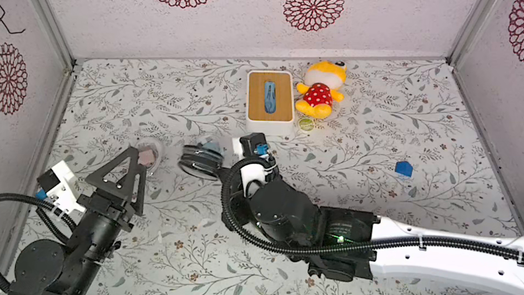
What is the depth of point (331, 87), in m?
1.098
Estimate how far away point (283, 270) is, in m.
0.853
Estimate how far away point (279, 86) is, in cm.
110.6
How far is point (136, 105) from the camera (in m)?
1.132
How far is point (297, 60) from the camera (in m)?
1.256
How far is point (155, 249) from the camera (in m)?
0.881
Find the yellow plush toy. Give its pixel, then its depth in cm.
(320, 90), 108.4 cm
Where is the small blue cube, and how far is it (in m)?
(403, 167), 1.004 m
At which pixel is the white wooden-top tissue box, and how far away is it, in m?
(271, 93), 1.111 m
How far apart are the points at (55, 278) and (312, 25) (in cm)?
94.9
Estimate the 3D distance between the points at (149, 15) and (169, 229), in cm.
59.1
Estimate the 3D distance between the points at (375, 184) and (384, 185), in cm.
2.2
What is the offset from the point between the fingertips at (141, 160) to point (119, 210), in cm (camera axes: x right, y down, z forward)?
-0.7, 5.5, -8.8
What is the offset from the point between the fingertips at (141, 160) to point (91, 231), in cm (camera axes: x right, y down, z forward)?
-4.9, 8.6, -7.8
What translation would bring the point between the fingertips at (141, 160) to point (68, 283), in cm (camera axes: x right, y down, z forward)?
-5.5, 13.1, -13.8
